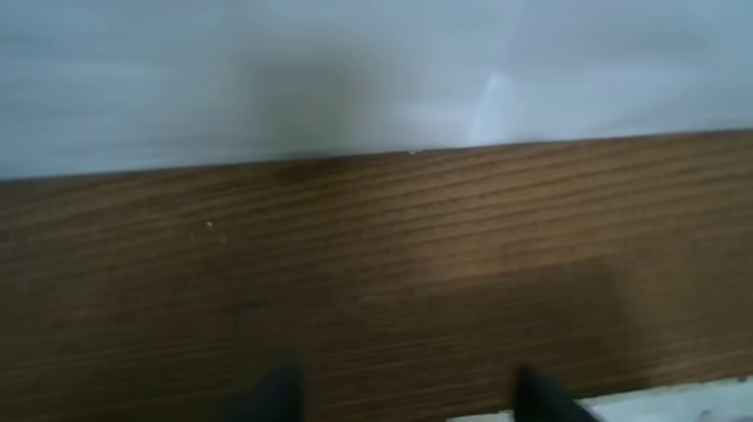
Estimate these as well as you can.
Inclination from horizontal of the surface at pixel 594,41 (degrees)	90
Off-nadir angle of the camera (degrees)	27
